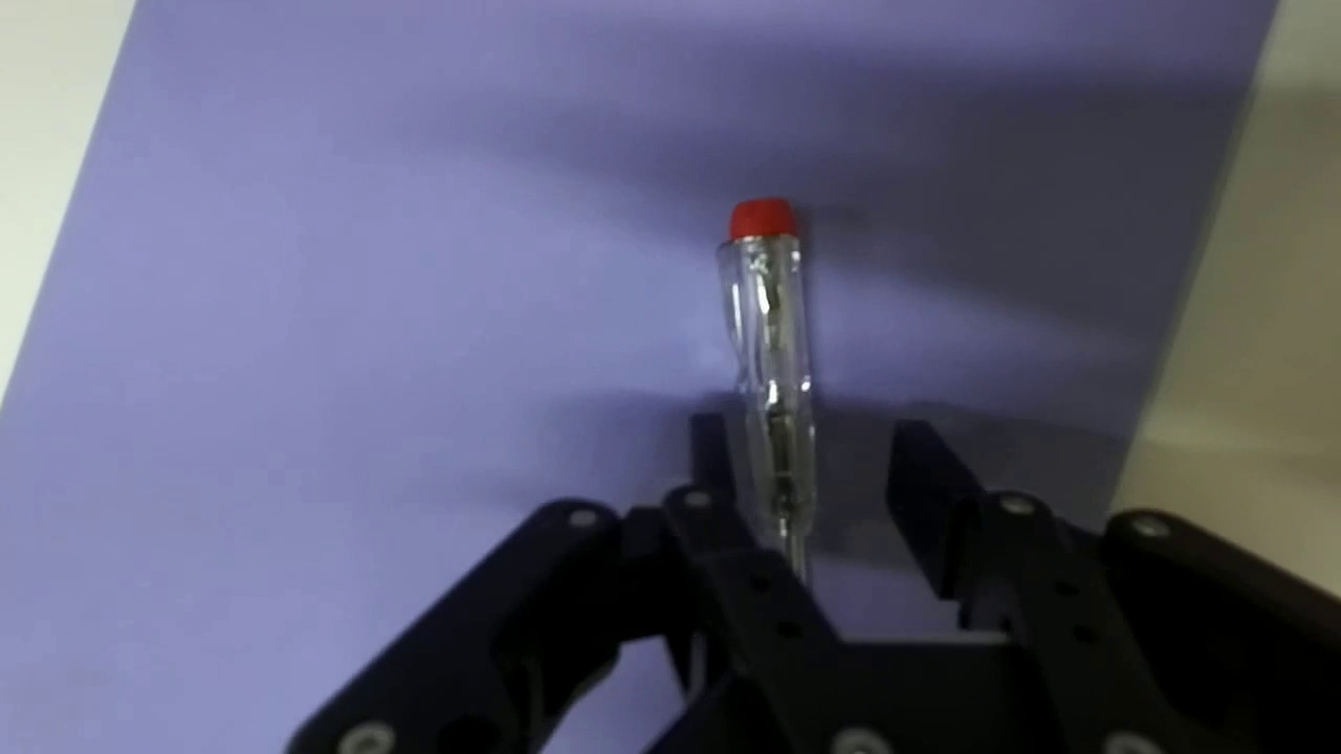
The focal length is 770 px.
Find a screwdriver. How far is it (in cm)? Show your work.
Location: (773, 346)
Edges: (739, 394), (810, 388)
Size in pixels = sqrt((810 - 739)^2 + (394 - 388)^2) = 71 px
Physical size ≈ 1.7 cm
Depth = focal length * physical size / size in pixels = 770 * 1.7 / 71 = 18.4 cm
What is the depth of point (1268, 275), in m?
0.189
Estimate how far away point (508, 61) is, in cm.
18.4
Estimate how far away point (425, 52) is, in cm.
18.4
